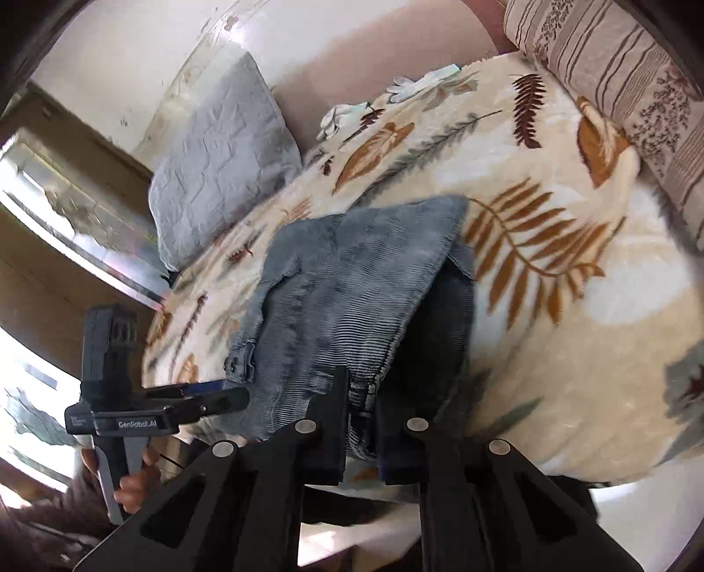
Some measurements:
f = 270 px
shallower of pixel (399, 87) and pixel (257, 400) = Pixel (257, 400).
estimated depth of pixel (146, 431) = 123 mm.
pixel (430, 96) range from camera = 380 mm.
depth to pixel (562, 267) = 150 mm.
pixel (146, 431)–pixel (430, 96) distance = 594 mm.
